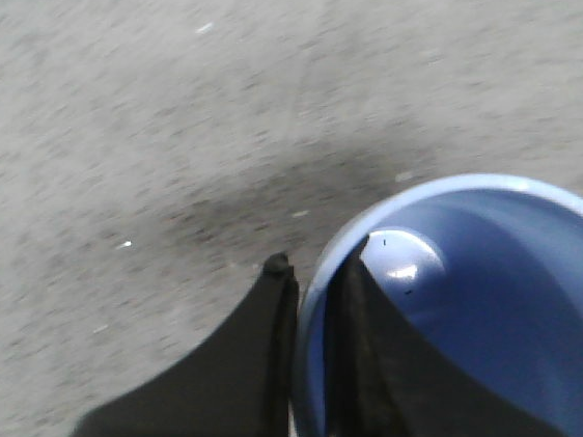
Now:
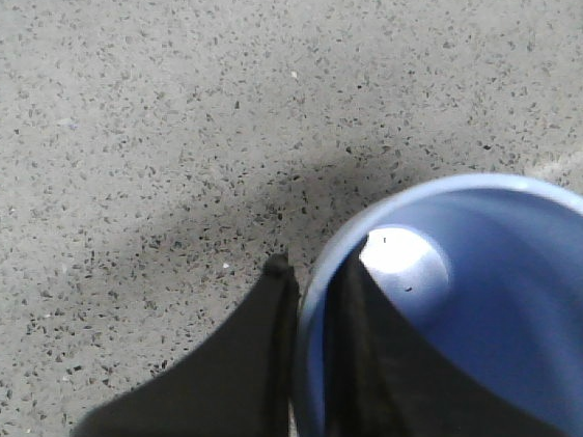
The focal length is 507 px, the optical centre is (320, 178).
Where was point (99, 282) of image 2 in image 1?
hidden
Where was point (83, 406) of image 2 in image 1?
hidden
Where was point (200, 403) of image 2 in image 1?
on the gripper
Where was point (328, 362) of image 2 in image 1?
on the gripper
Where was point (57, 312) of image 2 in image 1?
hidden
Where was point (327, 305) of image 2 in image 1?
on the gripper
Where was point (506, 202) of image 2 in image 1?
moved
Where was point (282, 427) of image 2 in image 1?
on the gripper
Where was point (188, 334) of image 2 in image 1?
hidden
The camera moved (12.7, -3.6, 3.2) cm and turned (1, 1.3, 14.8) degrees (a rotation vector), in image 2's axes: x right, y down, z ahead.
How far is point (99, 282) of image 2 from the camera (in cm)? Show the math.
In image 1: hidden, so can't triangulate
Depth ≈ 20.9 cm
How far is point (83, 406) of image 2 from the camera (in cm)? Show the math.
In image 1: hidden, so can't triangulate
Depth ≈ 20.0 cm
